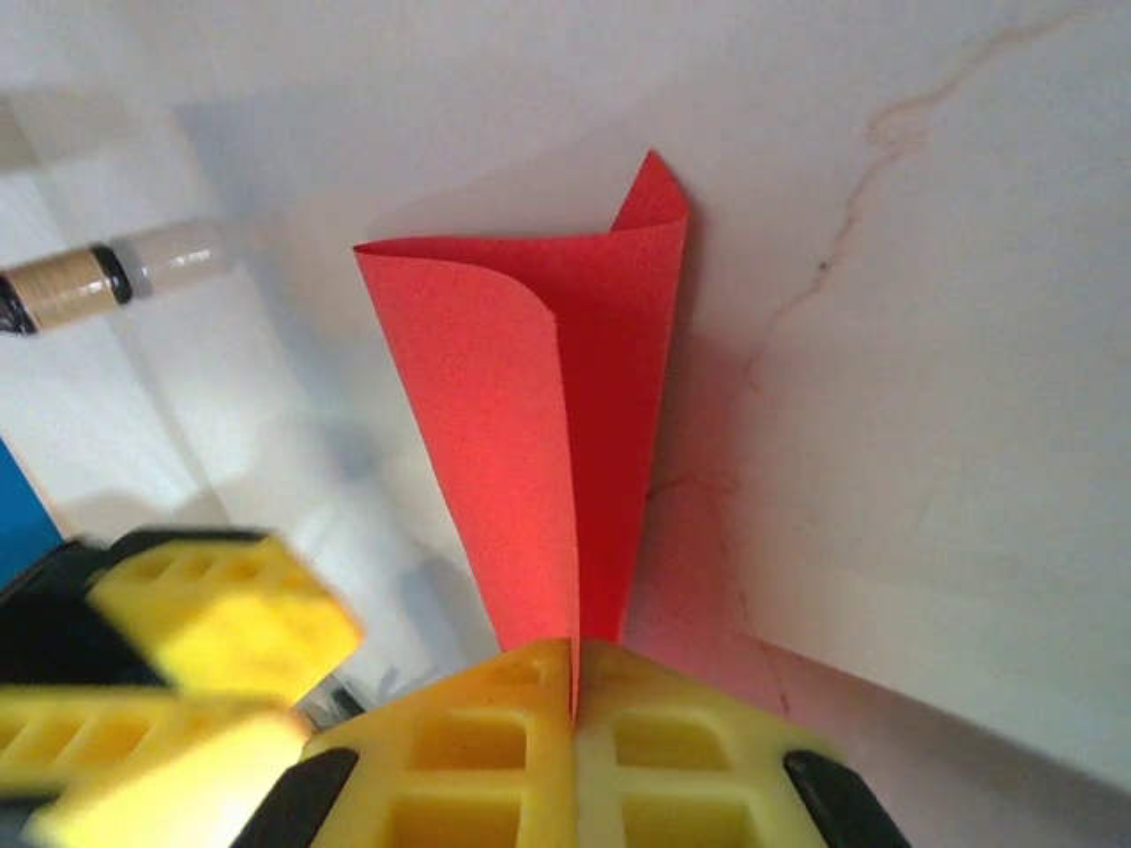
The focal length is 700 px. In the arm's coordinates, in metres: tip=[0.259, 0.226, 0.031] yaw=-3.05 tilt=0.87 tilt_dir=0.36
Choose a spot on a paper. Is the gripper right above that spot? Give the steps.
Paper: at (566, 444)
Going straight down, the gripper lands at: (641, 618)
Error right in the picture ≈ -0.015 m
Error up in the picture ≈ 0.024 m
Picture right, in the arm's axes = (cos(yaw), sin(yaw)) = (cos(-3.05), sin(-3.05)) = (-0.996, -0.091)
Picture up, in the arm's axes = (-sin(yaw), cos(yaw)) = (0.091, -0.996)
Move = error right · picture right + error up · picture up = -0.015 · (-0.996, -0.091) + 0.024 · (0.091, -0.996) = (0.017, -0.023) m
New position = tip + move = (0.259, 0.226) + (0.017, -0.023) = (0.276, 0.203) m
Distance to move = √(0.017² + (-0.023)²) = 0.029 m
Lined up (within 0.02 m)? 0.029 ≥ 0.02, so no
